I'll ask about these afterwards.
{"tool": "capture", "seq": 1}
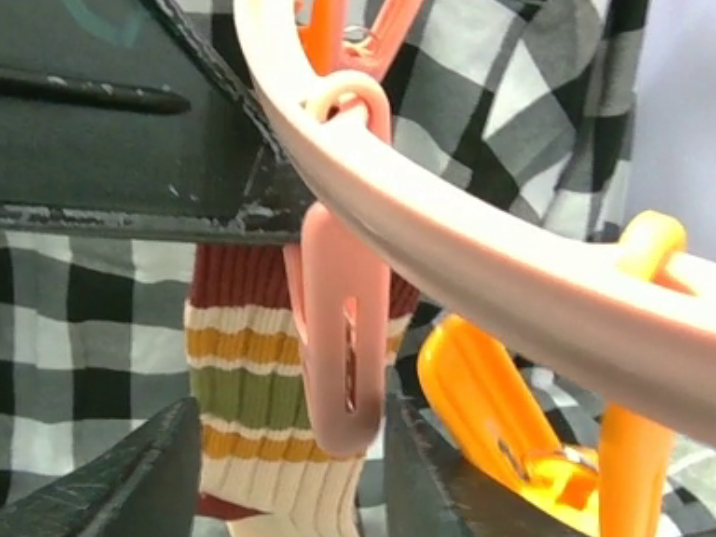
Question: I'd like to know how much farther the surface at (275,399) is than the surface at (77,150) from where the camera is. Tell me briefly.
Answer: Close to 13.8 cm.

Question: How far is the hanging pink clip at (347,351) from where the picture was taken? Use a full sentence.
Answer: The camera is 13.2 cm from the hanging pink clip at (347,351).

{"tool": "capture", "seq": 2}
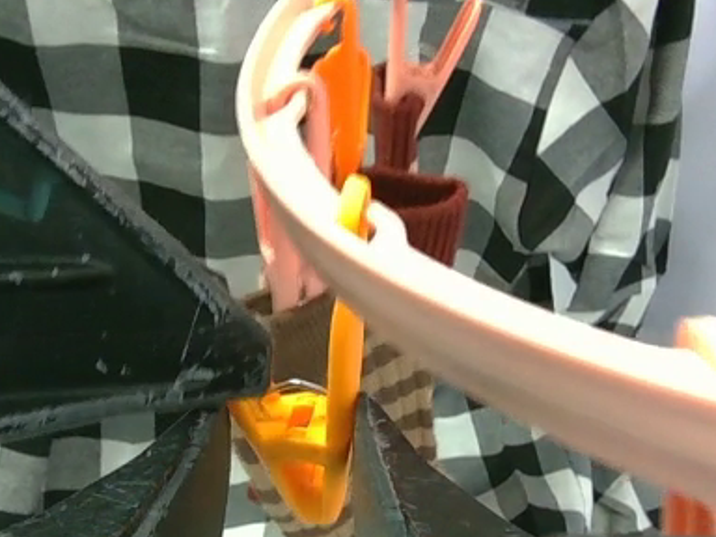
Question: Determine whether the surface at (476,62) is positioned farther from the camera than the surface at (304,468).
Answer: yes

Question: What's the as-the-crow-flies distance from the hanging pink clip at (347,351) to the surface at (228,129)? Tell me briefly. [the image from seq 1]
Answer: 4.5 cm or so.

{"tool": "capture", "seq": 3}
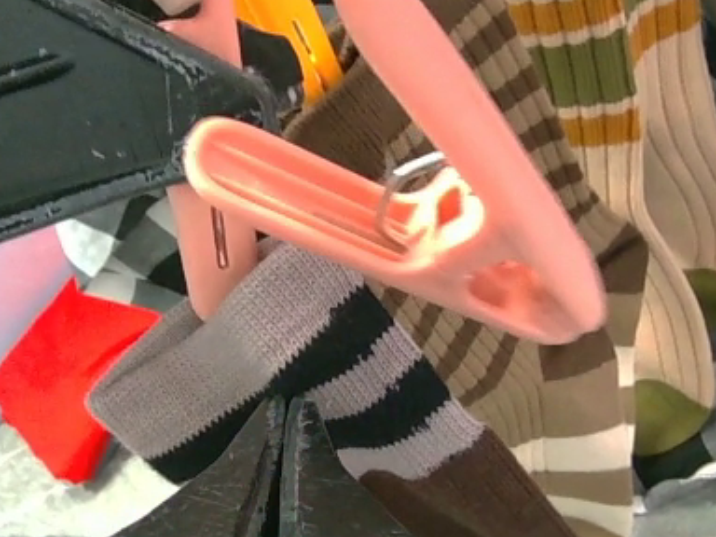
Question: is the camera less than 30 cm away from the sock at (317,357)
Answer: yes

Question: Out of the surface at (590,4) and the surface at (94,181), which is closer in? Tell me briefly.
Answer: The surface at (94,181) is closest.

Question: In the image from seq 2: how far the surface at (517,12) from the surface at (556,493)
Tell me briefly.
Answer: About 27.8 cm, straight-line.

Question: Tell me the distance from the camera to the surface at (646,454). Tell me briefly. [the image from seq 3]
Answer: 39.4 cm, roughly.

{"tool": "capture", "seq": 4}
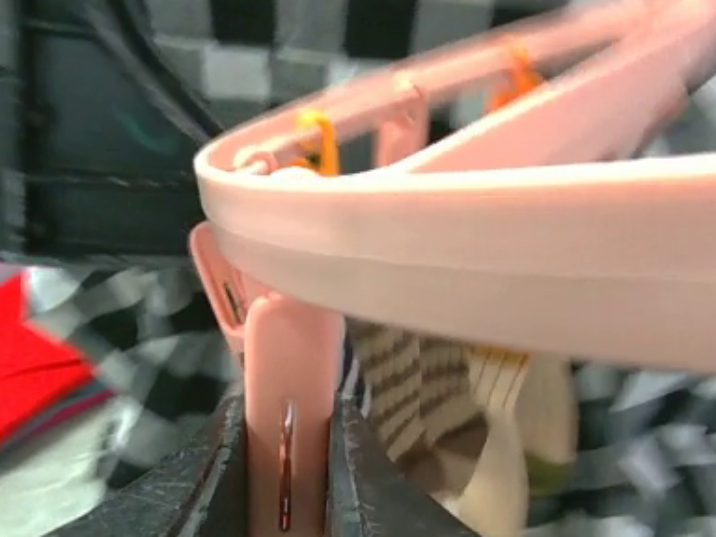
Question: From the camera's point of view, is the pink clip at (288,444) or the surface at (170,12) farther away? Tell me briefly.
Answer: The surface at (170,12), it's more distant.

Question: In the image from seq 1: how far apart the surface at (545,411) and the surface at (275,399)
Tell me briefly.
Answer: 28.5 cm or so.

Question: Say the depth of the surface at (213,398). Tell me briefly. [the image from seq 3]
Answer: The surface at (213,398) sits about 14.2 cm away.

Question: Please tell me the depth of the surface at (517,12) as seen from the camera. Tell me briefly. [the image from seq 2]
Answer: It's about 37.9 cm away.

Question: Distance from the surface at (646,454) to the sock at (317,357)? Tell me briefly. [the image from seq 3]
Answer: My estimate is 31.1 cm.

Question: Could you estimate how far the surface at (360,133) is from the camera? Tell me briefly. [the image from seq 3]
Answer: About 20.4 cm from the camera.

